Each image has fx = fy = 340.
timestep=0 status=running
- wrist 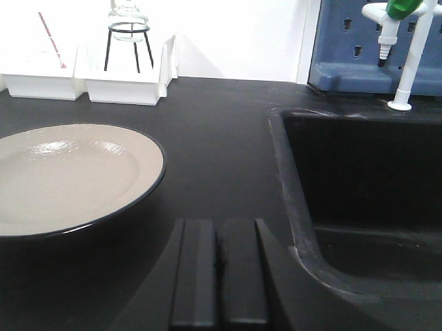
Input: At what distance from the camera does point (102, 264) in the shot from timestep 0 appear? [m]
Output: Roughly 0.314 m from the viewpoint.
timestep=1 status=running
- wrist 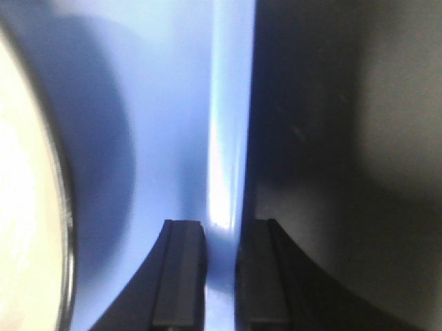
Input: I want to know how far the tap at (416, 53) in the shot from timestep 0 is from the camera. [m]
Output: The camera is 0.625 m from the tap at (416, 53) in the shot from timestep 0.
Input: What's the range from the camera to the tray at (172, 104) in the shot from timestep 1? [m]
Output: The tray at (172, 104) in the shot from timestep 1 sits about 0.135 m away.
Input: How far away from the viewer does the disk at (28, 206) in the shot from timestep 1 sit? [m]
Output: Maybe 0.131 m.
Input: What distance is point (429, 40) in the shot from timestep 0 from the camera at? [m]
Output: That's 0.734 m.
